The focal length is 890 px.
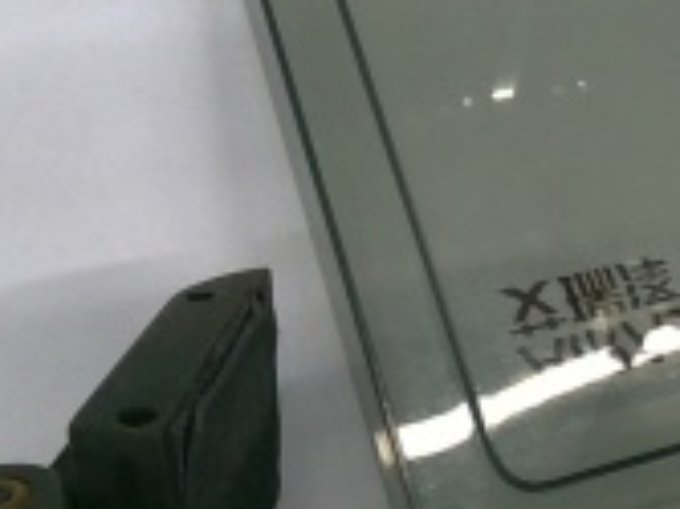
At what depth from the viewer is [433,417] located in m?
0.122

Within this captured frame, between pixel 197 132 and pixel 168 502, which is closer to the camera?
pixel 168 502

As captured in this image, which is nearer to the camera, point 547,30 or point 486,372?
point 486,372

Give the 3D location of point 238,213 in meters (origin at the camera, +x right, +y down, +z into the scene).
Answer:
(-0.014, -0.005, 0.129)

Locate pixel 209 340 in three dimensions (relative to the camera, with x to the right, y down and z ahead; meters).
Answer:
(-0.012, 0.008, 0.085)

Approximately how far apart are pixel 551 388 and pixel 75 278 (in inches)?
2.67

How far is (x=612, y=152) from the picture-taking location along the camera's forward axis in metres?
0.141

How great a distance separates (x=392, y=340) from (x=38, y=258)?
0.048m

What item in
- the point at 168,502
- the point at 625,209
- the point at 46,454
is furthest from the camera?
the point at 625,209

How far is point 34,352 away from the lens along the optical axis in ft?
0.389

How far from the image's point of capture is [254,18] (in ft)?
0.454

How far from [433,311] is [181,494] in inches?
2.52

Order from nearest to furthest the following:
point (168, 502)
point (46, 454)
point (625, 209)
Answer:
point (168, 502)
point (46, 454)
point (625, 209)

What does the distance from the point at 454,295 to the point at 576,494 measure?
1.34 inches

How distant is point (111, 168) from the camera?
0.419ft

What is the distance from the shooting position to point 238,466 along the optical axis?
0.280 ft

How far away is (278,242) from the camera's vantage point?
0.129m

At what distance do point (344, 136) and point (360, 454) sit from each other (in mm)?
47

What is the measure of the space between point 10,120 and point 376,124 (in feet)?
0.165

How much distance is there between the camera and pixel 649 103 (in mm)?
145

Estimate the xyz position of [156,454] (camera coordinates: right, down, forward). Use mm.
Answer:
(-14, 16, 69)

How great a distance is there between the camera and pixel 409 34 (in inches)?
5.57

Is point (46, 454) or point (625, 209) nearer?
point (46, 454)
